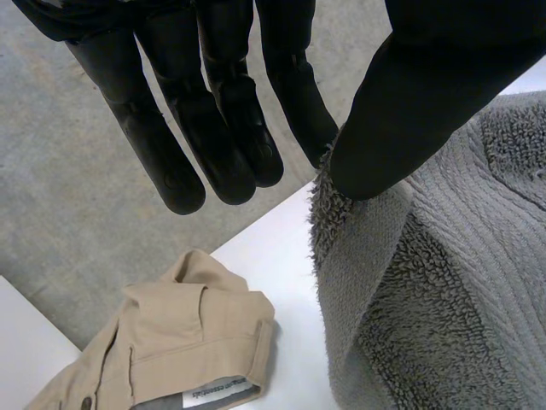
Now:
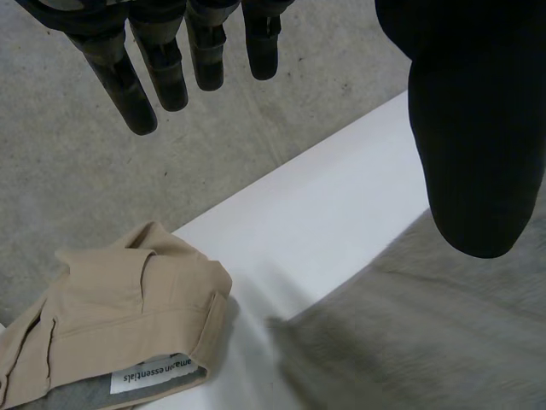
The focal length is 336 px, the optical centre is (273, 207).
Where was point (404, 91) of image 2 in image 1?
hidden
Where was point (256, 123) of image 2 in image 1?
[281, 146]
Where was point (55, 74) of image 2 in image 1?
[103, 123]
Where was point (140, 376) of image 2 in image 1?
[205, 393]
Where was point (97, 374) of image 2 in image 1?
[171, 393]
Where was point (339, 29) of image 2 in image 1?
[353, 50]
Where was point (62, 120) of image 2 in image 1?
[111, 162]
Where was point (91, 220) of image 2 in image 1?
[140, 247]
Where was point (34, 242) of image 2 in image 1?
[93, 270]
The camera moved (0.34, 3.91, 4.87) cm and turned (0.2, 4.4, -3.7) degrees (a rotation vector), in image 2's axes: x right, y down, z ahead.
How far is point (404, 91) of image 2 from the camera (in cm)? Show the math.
In image 1: hidden, so can't triangulate
Depth by eye ≈ 77.2 cm
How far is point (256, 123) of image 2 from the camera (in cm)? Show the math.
In image 1: (281, 146)
Lens distortion: small
With the camera's turn undone = (281, 146) rotated by (-0.2, -4.4, 3.7) degrees = (259, 147)
Shift in y = 147 − 123 = 24 px
Pixels from centre = 147 − 207 = -60 px
Depth = (focal length × move down − pixels from centre × move ahead) ÷ shift = (336 × 3.91 − (-60) × 4.87) ÷ 24 = (1313.76 − (-292.2)) ÷ 24 = 1605.96 ÷ 24 = 66.9 cm
